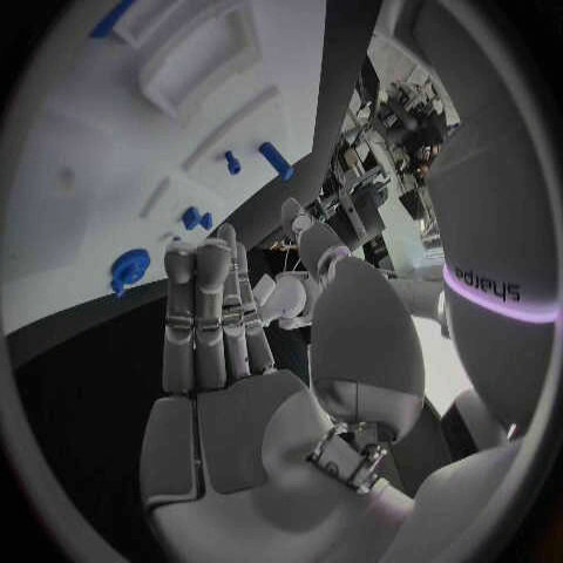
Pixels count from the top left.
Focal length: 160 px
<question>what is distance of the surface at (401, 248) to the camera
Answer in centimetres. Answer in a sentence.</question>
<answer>The surface at (401, 248) appears at a camera distance of 253.3 cm.</answer>
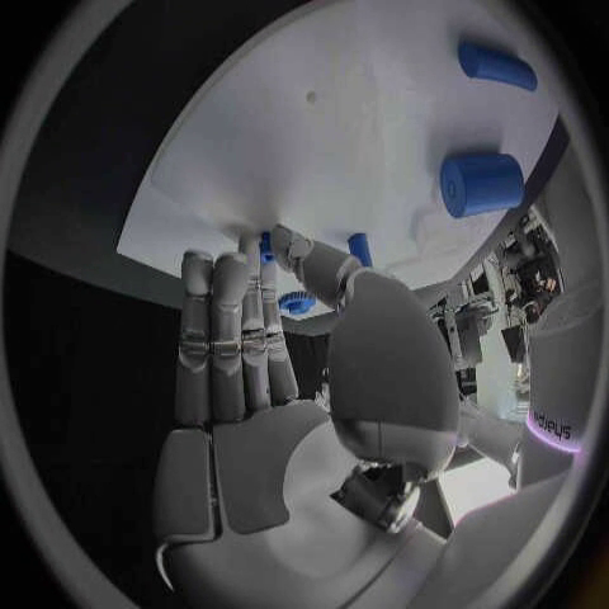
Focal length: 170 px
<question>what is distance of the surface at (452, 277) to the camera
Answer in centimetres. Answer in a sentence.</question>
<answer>The surface at (452, 277) appears at a camera distance of 28.6 cm.</answer>
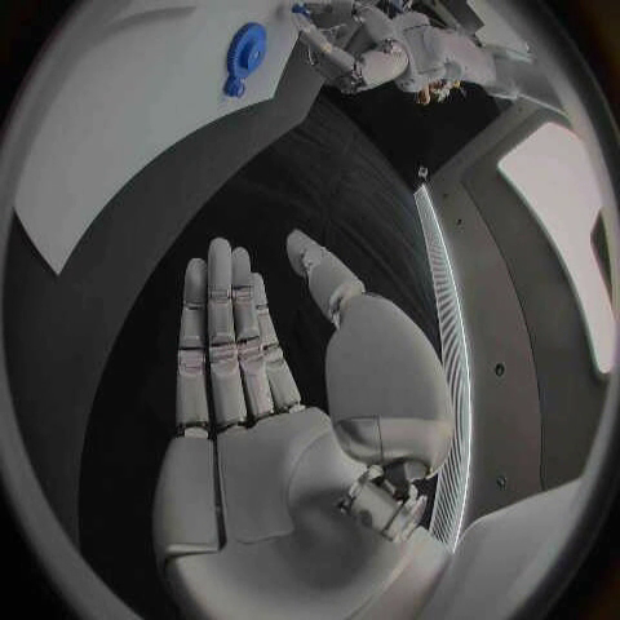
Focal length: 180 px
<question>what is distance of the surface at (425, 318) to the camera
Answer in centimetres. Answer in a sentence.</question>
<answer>The surface at (425, 318) appears at a camera distance of 136.6 cm.</answer>
